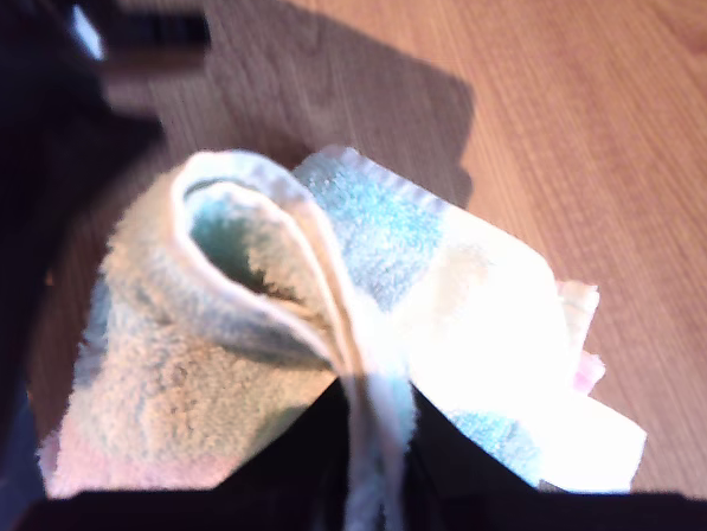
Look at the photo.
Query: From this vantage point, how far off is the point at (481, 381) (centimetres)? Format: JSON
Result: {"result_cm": 16.4}
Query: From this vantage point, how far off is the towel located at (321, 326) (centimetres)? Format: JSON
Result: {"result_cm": 10.9}
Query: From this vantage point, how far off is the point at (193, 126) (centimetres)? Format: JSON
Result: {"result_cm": 18.8}
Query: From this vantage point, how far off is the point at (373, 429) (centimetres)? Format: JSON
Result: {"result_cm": 10.0}
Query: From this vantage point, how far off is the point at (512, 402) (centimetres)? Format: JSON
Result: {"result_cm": 16.8}
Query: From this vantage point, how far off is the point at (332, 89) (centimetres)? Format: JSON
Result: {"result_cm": 19.8}
